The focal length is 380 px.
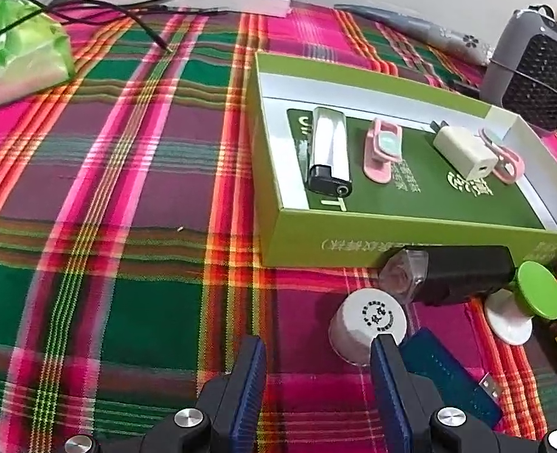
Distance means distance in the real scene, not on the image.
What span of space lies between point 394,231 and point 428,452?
0.097m

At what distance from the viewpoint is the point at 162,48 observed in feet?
0.909

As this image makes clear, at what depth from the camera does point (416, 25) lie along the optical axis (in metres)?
0.460

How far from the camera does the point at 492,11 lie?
59.4cm

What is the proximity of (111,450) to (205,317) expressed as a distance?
7.3 cm

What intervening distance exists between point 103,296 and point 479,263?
0.163 m

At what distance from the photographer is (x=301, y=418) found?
0.394 ft

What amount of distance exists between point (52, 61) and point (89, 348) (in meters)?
0.202

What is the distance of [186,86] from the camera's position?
0.245 m

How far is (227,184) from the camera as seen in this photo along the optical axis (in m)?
0.190

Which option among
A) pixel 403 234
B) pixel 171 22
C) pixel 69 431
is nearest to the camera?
pixel 69 431

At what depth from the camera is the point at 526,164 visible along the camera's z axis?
0.272 metres

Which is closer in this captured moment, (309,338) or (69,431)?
(69,431)

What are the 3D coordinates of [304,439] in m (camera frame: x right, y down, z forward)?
(0.008, 0.073, 0.115)

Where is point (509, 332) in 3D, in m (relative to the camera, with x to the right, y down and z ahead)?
(0.116, 0.053, 0.158)

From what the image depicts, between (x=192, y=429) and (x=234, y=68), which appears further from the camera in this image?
(x=234, y=68)

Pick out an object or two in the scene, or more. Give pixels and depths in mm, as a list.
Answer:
- white cap (368,323): 132 mm

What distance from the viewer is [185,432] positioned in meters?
0.072
